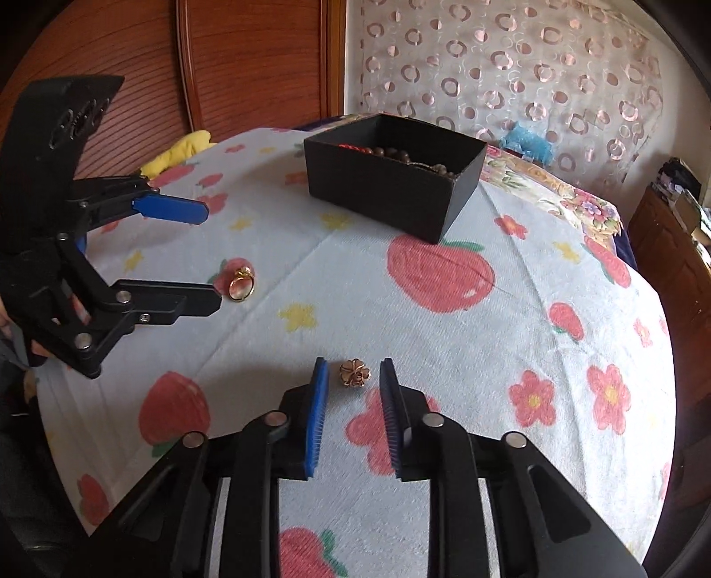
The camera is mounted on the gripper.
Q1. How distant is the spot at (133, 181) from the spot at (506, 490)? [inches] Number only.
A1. 10.4

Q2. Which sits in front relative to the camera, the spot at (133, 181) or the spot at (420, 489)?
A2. spot at (420, 489)

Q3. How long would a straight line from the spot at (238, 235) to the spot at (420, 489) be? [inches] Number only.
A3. 8.4

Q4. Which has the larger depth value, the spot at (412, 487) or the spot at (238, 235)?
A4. spot at (238, 235)

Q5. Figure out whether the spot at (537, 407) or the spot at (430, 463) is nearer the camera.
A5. spot at (430, 463)

